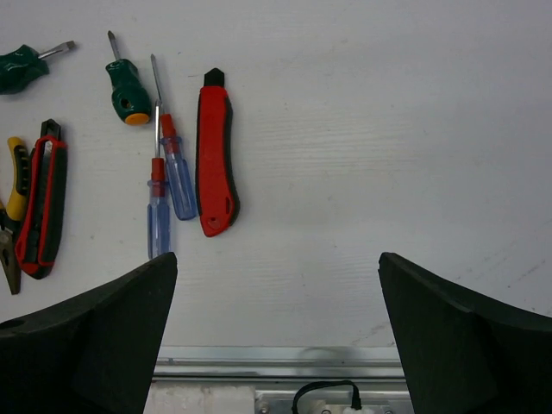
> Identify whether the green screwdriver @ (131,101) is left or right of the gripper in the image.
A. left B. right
A
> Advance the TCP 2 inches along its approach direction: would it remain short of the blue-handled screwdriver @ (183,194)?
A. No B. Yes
B
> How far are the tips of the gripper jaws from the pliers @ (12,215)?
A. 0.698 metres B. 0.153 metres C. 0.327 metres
C
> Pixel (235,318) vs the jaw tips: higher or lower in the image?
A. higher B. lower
B
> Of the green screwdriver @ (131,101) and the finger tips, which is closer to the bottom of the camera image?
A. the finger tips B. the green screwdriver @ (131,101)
A
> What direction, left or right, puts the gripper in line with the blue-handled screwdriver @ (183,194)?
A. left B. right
A
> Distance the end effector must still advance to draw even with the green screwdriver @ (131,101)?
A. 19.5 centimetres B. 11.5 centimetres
A
